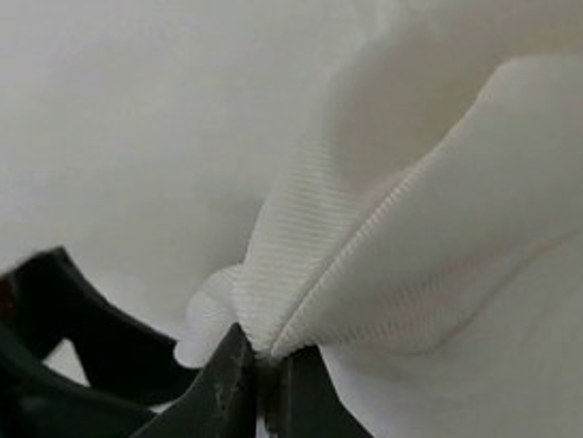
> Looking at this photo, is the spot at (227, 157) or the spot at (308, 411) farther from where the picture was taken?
The spot at (227, 157)
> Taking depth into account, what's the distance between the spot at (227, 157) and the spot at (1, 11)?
295 millimeters
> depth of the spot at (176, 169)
590 millimeters
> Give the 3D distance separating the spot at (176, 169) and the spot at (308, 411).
500 millimeters
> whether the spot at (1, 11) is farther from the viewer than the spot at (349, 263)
Yes
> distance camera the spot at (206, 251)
570 millimeters
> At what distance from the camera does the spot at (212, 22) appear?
578 millimeters
